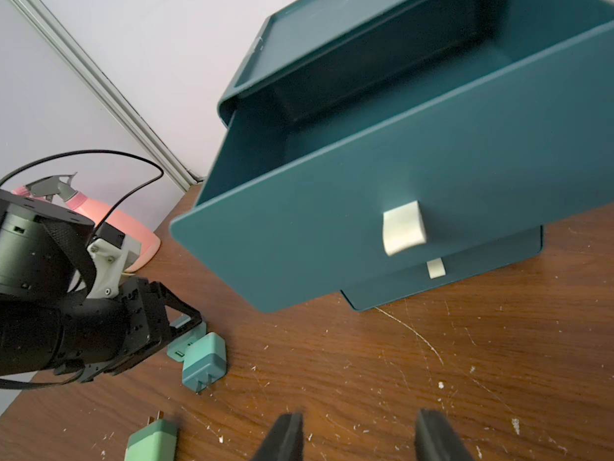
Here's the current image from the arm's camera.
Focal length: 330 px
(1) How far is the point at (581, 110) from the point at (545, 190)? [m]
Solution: About 0.033 m.
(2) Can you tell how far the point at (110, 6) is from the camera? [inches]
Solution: Roughly 24.5 in.
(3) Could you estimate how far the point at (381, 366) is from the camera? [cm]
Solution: About 29.1 cm.
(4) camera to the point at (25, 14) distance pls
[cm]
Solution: The point at (25, 14) sits about 66.9 cm away.
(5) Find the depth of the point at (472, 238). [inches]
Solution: The point at (472, 238) sits about 5.9 in away.
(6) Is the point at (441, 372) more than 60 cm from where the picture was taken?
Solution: No
